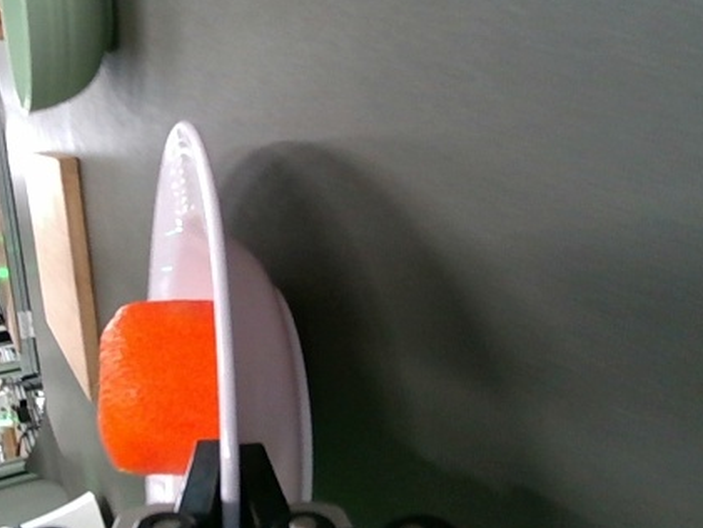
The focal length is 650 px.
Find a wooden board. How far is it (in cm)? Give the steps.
Pixel: (54, 181)
Endpoints: (50, 155), (77, 379)
Apparent size = sqrt((77 - 50)**2 + (379 - 155)**2) = 226 px
True size ~ 23.0 cm
Depth = focal length * true size / apparent size = 650 * 23.0 / 226 = 66.2 cm
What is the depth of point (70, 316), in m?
0.650
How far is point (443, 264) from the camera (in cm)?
15.3
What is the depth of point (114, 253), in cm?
49.4
